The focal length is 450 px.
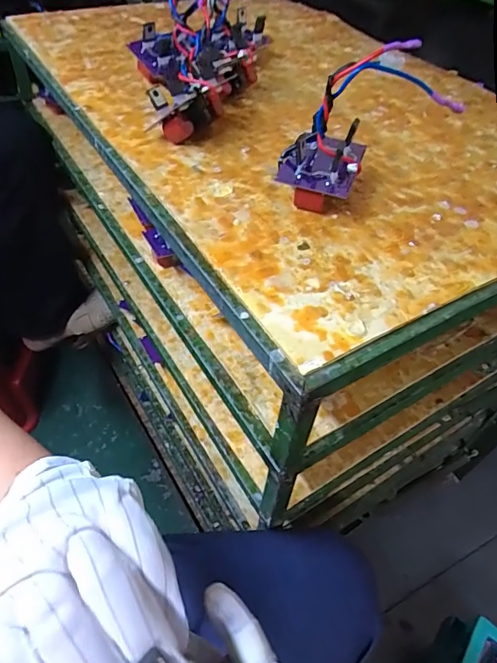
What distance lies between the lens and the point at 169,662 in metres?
0.17

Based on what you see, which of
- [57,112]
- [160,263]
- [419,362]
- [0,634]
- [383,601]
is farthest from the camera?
[383,601]

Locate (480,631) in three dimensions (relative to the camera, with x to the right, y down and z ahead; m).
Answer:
(0.374, 0.482, 0.726)

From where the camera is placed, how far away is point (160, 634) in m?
0.17

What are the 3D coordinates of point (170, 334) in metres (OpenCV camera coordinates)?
(-0.109, 0.005, 0.629)

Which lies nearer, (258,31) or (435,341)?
(435,341)

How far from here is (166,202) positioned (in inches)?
16.35

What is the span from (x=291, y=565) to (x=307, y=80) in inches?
23.73

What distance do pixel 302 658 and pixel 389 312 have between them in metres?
0.34

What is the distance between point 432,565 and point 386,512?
14.3 centimetres

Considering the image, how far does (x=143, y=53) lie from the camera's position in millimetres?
580

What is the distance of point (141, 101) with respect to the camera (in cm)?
54.8

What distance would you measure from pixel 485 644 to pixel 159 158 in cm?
85.9

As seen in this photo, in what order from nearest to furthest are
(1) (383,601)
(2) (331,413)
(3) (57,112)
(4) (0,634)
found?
(4) (0,634)
(2) (331,413)
(3) (57,112)
(1) (383,601)

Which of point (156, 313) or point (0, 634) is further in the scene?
point (156, 313)

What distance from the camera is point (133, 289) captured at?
2.271 ft

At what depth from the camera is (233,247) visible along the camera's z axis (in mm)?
378

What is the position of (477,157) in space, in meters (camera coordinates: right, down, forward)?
(0.252, -0.191, 0.496)

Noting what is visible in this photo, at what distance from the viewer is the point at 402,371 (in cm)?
46.0

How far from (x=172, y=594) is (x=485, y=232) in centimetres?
38.7

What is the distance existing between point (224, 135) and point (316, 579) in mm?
473

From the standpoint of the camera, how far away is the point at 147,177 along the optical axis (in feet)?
1.47

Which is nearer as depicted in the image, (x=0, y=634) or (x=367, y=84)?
(x=0, y=634)
